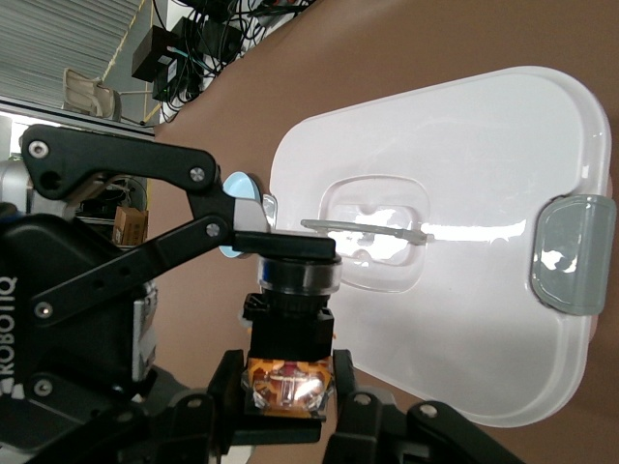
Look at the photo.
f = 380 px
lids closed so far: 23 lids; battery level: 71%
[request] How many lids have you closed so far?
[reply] 23 lids
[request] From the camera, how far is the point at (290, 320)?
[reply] Around 0.138 meters.
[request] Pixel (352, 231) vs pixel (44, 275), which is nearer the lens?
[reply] Pixel (44, 275).
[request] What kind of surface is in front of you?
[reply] A plain brown tabletop
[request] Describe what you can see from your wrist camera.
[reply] A black gripper marked ROBOTIQ reaches in from the left, with a small clear and orange object near its fingers. To the right is a large white plastic lid with a grey handle and a grey latch, on a brown surface. Behind are black boxes with tangled cables, a chair and a cardboard box.
